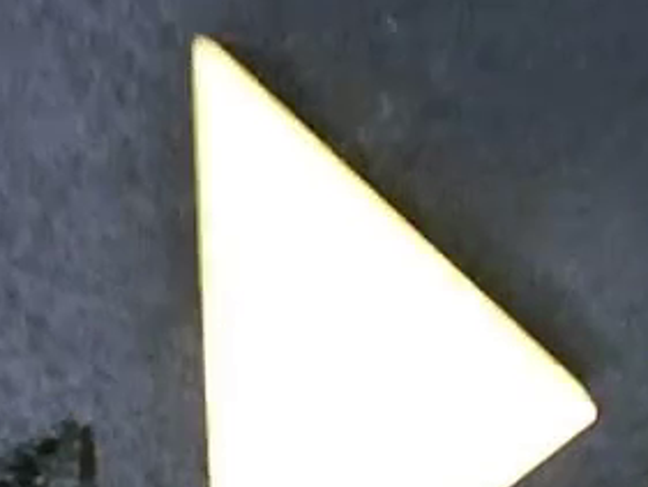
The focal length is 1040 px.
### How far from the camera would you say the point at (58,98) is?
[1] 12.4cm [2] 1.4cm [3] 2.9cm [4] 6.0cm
1

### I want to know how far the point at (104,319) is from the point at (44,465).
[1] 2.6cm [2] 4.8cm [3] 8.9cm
1

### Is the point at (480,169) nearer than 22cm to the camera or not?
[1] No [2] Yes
2

